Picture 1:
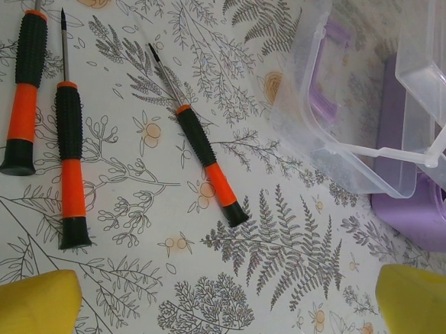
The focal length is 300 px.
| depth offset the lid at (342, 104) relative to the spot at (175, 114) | 123 millimeters |
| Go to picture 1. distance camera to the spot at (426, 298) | 71 millimeters |
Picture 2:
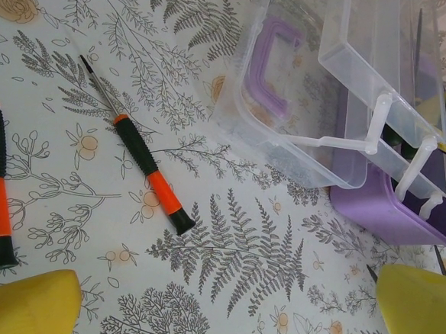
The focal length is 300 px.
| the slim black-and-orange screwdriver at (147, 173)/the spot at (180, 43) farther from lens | the spot at (180, 43) |
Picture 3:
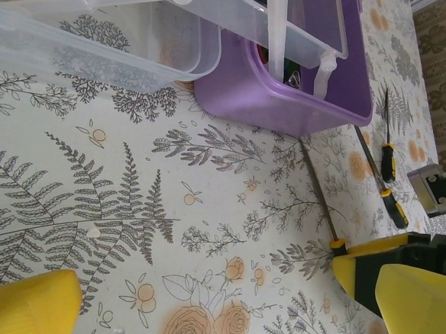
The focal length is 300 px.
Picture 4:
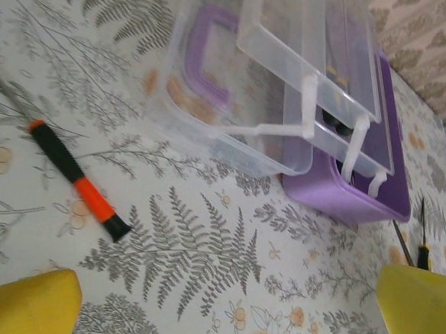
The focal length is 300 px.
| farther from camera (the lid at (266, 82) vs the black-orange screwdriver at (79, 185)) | the lid |
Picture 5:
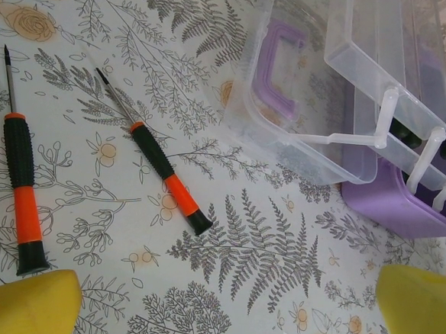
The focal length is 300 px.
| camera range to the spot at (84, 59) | 222 millimeters |
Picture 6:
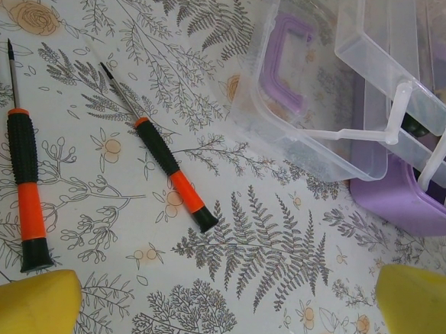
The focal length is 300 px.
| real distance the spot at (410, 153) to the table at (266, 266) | 153 millimeters |
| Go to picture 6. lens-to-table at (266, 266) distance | 246 millimeters |
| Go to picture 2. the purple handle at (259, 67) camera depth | 318 millimeters |
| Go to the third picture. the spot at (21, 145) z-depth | 153 millimeters |
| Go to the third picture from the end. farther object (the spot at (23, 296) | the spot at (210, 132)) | the spot at (210, 132) |
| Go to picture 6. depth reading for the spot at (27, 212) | 163 millimeters |
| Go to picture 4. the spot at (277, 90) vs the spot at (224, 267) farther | the spot at (277, 90) |
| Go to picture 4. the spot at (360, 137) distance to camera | 227 millimeters |
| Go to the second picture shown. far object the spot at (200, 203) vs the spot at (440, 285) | the spot at (200, 203) |
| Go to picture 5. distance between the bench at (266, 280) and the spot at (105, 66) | 216 millimeters |
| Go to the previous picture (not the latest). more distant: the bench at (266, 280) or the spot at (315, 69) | the spot at (315, 69) |
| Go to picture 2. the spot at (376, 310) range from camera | 330 millimeters |
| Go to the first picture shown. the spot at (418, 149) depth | 227 millimeters |
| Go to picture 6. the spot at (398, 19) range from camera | 229 millimeters |
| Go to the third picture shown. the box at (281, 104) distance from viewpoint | 204 millimeters |
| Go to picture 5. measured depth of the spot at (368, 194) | 305 millimeters |
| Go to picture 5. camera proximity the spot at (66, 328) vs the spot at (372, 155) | the spot at (66, 328) |
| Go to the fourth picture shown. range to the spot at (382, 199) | 366 millimeters |
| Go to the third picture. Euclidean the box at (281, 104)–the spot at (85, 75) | 126 millimeters |
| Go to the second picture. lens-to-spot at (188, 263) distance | 219 millimeters |
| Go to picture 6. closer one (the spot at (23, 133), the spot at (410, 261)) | the spot at (23, 133) |
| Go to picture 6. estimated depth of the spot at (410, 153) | 249 millimeters |
